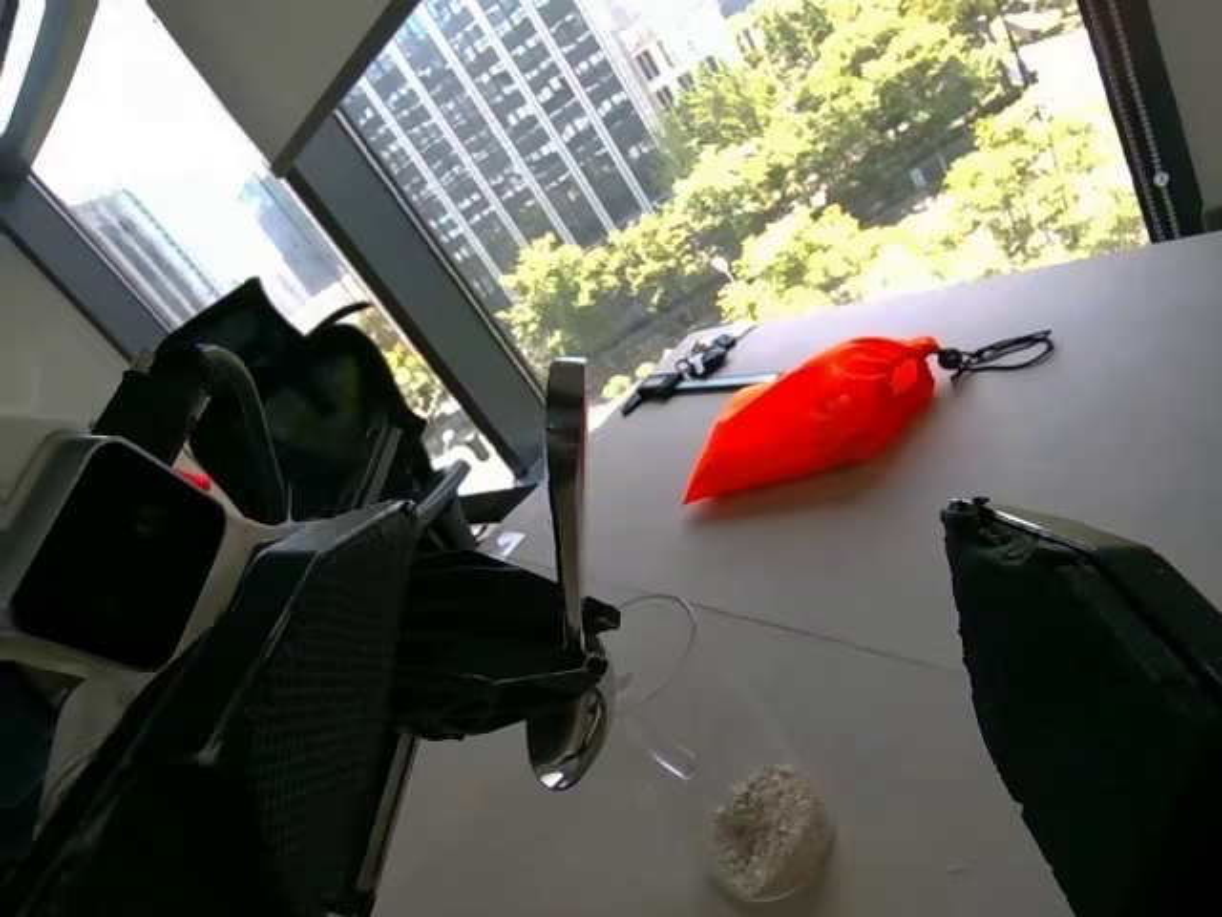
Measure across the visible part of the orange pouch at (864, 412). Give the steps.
True size ≈ 8.0 cm
Edges: (832, 347), (882, 449)
Apparent size = √((882 - 832)² + (449 - 347)²) = 114 px
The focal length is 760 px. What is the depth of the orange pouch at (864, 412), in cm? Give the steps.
Distance from the camera = focal length × true size / apparent size = 760 × 8.0 / 114 = 53.3 cm
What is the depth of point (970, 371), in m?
0.551
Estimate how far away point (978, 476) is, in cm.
46.0
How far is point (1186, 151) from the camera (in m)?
0.656
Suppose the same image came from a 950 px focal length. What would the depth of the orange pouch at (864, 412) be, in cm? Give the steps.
Distance from the camera = focal length × true size / apparent size = 950 × 8.0 / 114 = 66.7 cm
